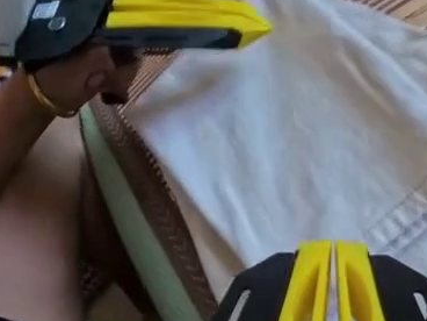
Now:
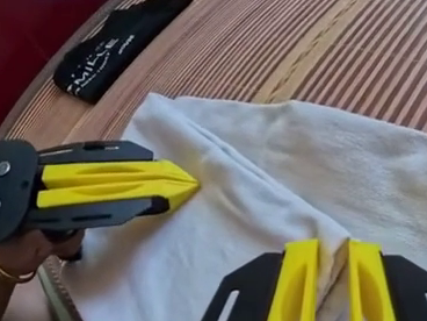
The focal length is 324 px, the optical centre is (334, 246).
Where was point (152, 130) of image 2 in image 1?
[287, 6]
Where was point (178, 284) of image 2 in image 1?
[291, 146]
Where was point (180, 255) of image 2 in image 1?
[301, 121]
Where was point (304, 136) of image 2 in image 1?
out of view
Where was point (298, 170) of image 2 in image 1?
out of view
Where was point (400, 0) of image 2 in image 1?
out of view
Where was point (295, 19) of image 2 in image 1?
out of view
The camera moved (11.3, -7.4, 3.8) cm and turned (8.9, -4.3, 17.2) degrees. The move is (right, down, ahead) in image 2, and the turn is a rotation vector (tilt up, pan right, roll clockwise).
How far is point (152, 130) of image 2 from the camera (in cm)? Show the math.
Match in image 1: (287, 6)
Lens distortion: too large to triangulate
Depth by eye ≈ 36.1 cm
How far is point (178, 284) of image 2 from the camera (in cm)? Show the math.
Match in image 1: (291, 146)
Lens distortion: too large to triangulate
Depth by eye ≈ 29.5 cm
